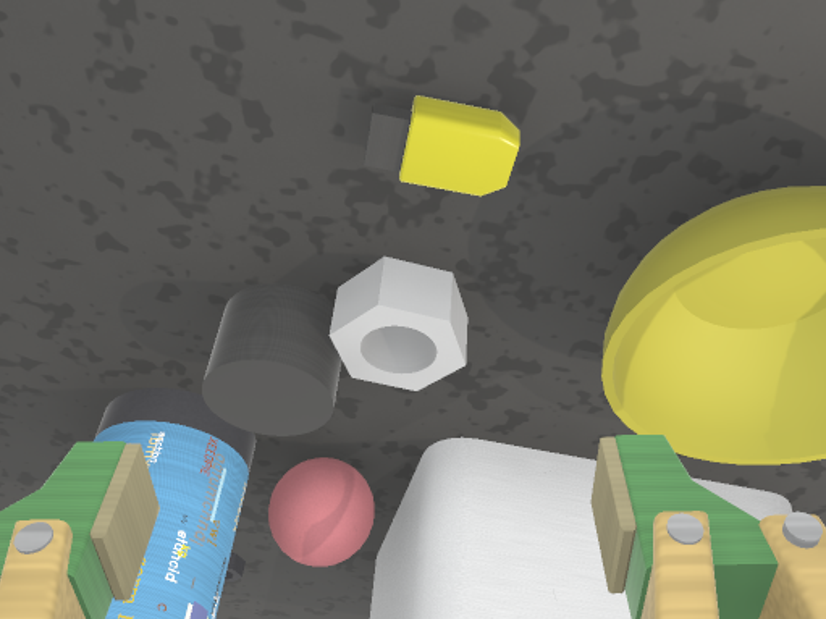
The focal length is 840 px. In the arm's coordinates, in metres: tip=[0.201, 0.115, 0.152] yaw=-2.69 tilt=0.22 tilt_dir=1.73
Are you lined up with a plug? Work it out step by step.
Plug: pixel (443, 146)
Where the gripper would land: (424, 48)
Offset right in the picture ~ 0.005 m
Offset up in the picture ~ -0.021 m
Picture right, in the arm's axes = (cos(yaw), sin(yaw)) = (cos(-2.69), sin(-2.69)) = (-0.900, -0.436)
Picture up, in the arm's axes = (-sin(yaw), cos(yaw)) = (0.436, -0.900)
Move = offset right * picture right + offset up * picture up = 0.005 * (-0.900, -0.436) + (-0.021) * (0.436, -0.900) = (-0.014, 0.017) m
Goal = tip + move = (0.201, 0.115) + (-0.014, 0.017) = (0.187, 0.132) m
Length of the move = sqrt((-0.014)**2 + 0.017**2) = 0.022 m
Lined up (within 0.02 m)? 0.022 >= 0.02, so no
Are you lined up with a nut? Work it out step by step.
Nut: pixel (400, 304)
Where the gripper would land: (424, 48)
Offset right in the picture ~ -0.008 m
Offset up in the picture ~ -0.075 m
Picture right, in the arm's axes = (cos(yaw), sin(yaw)) = (cos(-2.69), sin(-2.69)) = (-0.900, -0.436)
Picture up, in the arm's axes = (-sin(yaw), cos(yaw)) = (0.436, -0.900)
Move = offset right * picture right + offset up * picture up = -0.008 * (-0.900, -0.436) + (-0.075) * (0.436, -0.900) = (-0.025, 0.071) m
Goal = tip + move = (0.201, 0.115) + (-0.025, 0.071) = (0.176, 0.186) m
Length of the move = sqrt((-0.025)**2 + 0.071**2) = 0.075 m
Lined up (within 0.02 m)? 0.075 >= 0.02, so no
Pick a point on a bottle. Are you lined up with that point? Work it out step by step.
Bottle: pixel (178, 553)
Where the gripper would land: (424, 48)
Offset right in the picture ~ -0.082 m
Offset up in the picture ~ -0.158 m
Picture right, in the arm's axes = (cos(yaw), sin(yaw)) = (cos(-2.69), sin(-2.69)) = (-0.900, -0.436)
Picture up, in the arm's axes = (-sin(yaw), cos(yaw)) = (0.436, -0.900)
Move = offset right * picture right + offset up * picture up = -0.082 * (-0.900, -0.436) + (-0.158) * (0.436, -0.900) = (0.005, 0.178) m
Goal = tip + move = (0.201, 0.115) + (0.005, 0.178) = (0.206, 0.293) m
Length of the move = sqrt(0.005**2 + 0.178**2) = 0.178 m
Lined up (within 0.02 m)? 0.178 >= 0.02, so no
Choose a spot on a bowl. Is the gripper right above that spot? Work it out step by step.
Bowl: pixel (800, 327)
Where the gripper would land: (424, 48)
Offset right in the picture ~ 0.120 m
Offset up in the picture ~ -0.095 m
Picture right, in the arm's axes = (cos(yaw), sin(yaw)) = (cos(-2.69), sin(-2.69)) = (-0.900, -0.436)
Picture up, in the arm's axes = (-sin(yaw), cos(yaw)) = (0.436, -0.900)
Move = offset right * picture right + offset up * picture up = 0.120 * (-0.900, -0.436) + (-0.095) * (0.436, -0.900) = (-0.149, 0.033) m
Goal = tip + move = (0.201, 0.115) + (-0.149, 0.033) = (0.052, 0.148) m
Length of the move = sqrt((-0.149)**2 + 0.033**2) = 0.153 m
Lined up (within 0.02 m)? 0.153 >= 0.02, so no
